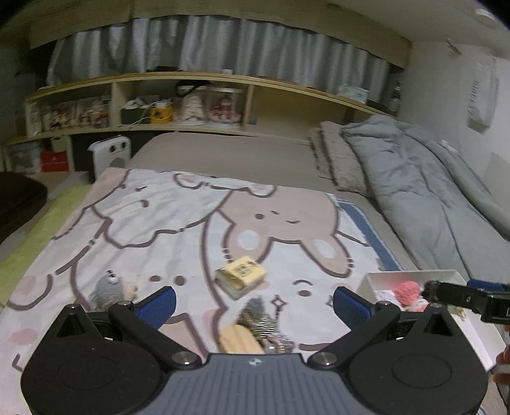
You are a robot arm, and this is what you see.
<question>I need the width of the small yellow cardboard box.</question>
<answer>7.7 cm</answer>
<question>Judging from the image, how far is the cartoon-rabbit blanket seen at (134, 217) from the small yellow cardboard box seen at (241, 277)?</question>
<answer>28.2 cm</answer>
